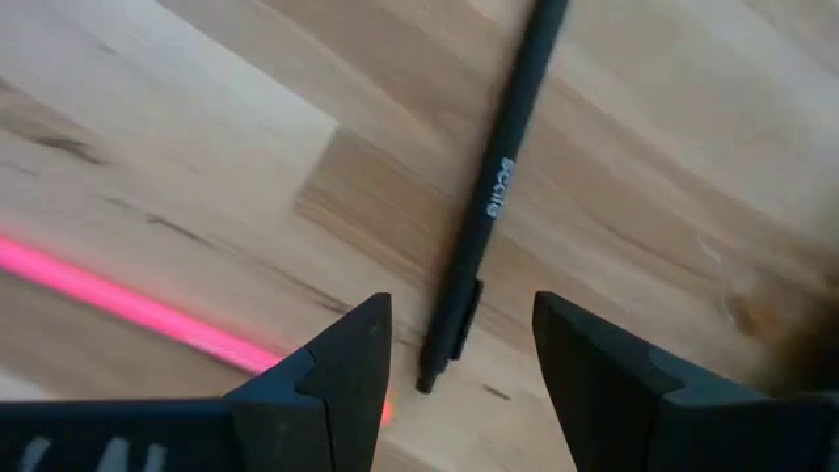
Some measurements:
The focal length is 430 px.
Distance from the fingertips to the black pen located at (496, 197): 0.040m.
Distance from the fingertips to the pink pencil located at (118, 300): 0.117m.
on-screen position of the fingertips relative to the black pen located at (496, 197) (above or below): Below.
